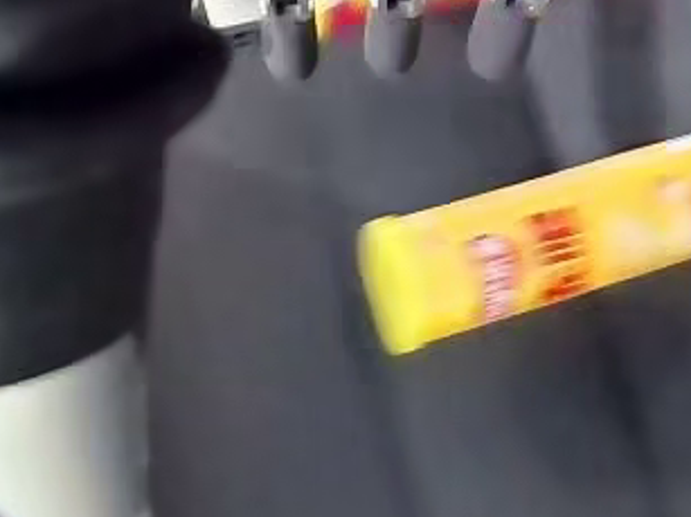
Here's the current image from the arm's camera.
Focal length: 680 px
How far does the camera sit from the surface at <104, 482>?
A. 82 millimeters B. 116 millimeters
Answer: A.
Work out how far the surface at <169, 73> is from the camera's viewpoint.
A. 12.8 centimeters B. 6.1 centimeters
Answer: B.
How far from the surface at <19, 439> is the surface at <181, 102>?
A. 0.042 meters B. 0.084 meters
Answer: A.
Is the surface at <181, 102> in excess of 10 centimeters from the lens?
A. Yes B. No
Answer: B.
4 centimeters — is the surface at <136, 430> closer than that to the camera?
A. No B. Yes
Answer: A.
